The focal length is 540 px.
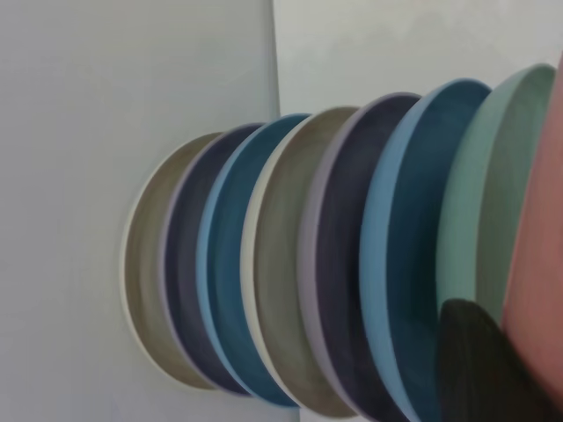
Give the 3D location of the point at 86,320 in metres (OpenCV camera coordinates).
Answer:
(-0.130, 0.067, 0.353)

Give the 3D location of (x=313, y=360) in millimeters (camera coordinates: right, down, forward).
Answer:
(14, 78, 294)

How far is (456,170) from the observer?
0.728 ft

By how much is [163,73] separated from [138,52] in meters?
0.024

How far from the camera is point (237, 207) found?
316 mm

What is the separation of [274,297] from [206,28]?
266mm

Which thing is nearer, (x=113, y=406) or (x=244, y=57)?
(x=113, y=406)

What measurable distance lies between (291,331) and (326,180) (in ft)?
0.284

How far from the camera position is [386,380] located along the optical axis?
24.2cm

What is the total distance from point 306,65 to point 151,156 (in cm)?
17.4

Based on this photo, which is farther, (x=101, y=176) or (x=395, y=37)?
(x=395, y=37)

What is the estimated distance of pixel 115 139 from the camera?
0.379 m

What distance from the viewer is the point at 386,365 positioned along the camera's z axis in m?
0.237

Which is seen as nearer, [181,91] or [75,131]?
[75,131]

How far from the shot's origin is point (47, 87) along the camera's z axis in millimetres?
348

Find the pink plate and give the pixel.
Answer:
(537, 264)

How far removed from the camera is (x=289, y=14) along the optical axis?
49.5 centimetres

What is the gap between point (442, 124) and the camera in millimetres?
268
